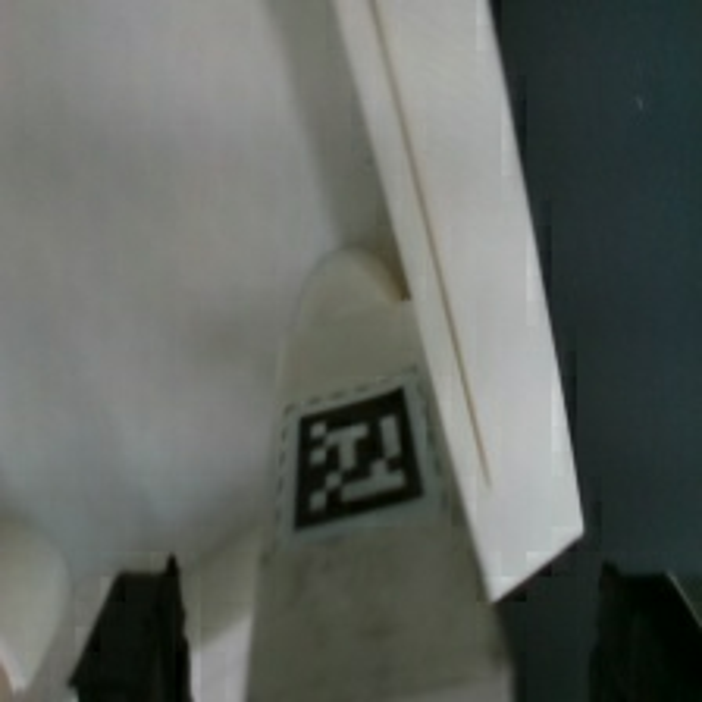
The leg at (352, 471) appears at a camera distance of 3.2 in.
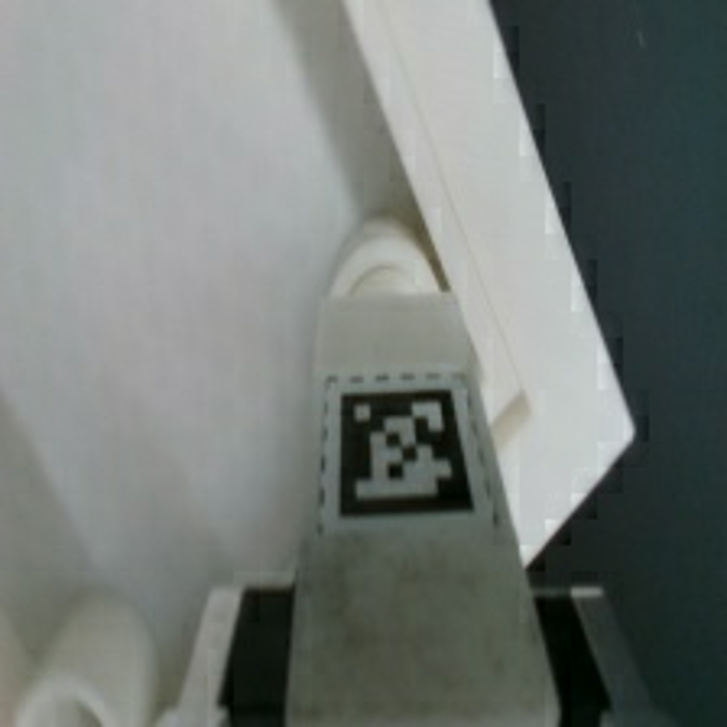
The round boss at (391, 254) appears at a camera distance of 5.5 in.
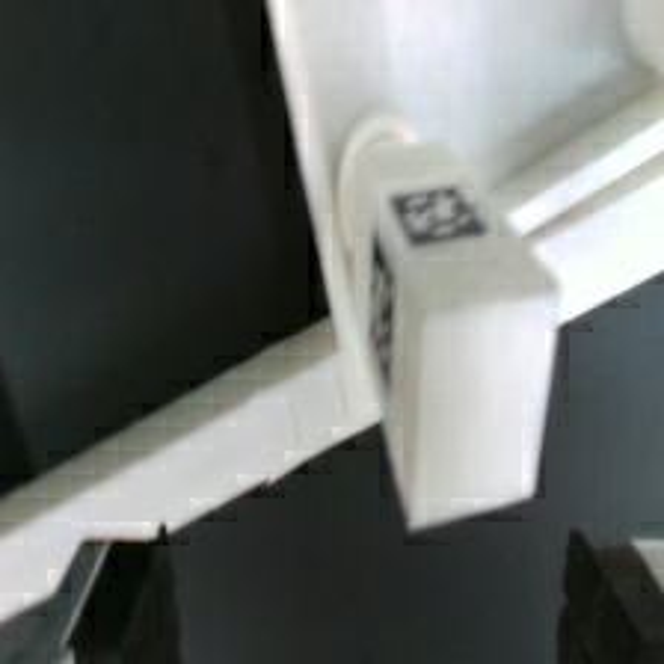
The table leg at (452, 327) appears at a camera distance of 3.7 in.
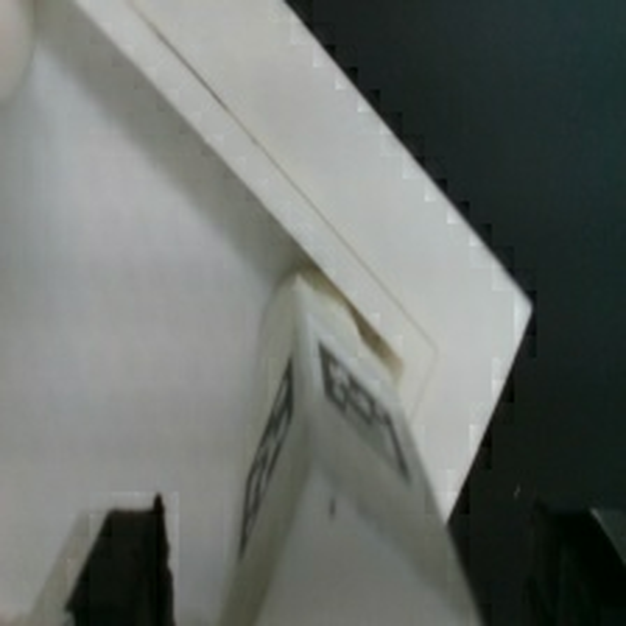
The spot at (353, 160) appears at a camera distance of 4.7 in.
